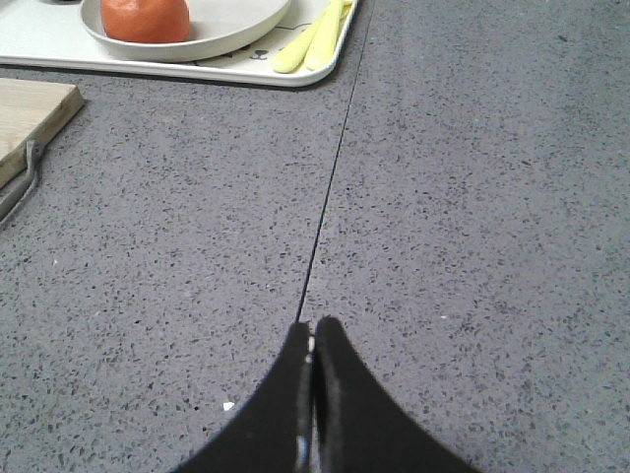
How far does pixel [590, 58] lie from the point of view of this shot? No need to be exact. The distance from the camera to pixel [590, 58] is 40 centimetres.
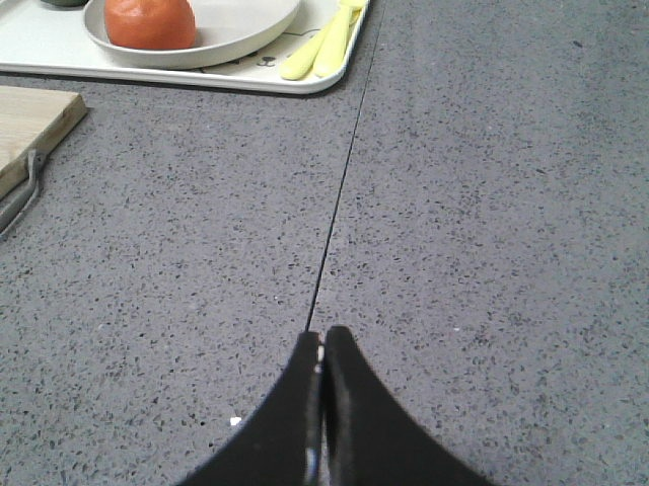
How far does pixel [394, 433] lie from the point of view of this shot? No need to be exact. The distance from the camera to pixel [394, 433] is 7 centimetres.
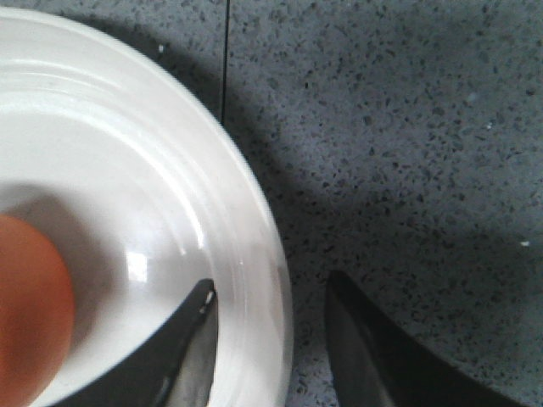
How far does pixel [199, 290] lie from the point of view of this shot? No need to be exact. The distance from the camera to pixel [199, 290] is 10 centimetres.
